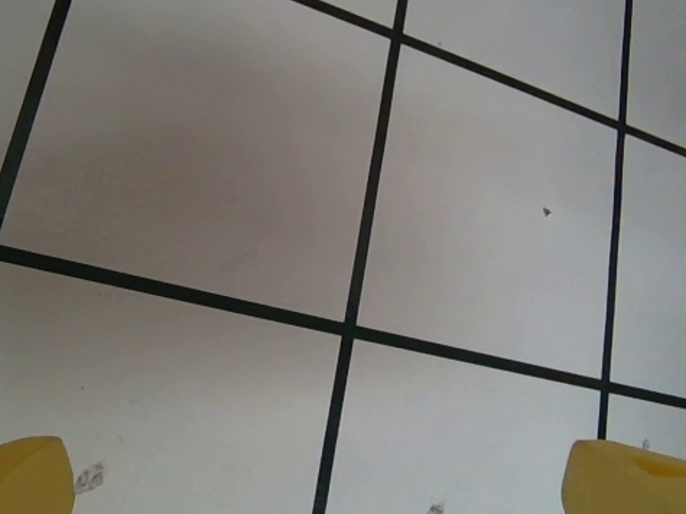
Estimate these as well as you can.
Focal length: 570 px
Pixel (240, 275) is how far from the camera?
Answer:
About 16.1 cm.
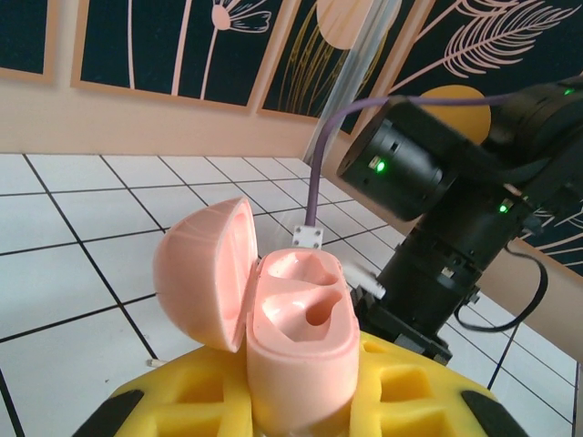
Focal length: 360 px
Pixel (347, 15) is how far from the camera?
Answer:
About 75.9 cm.
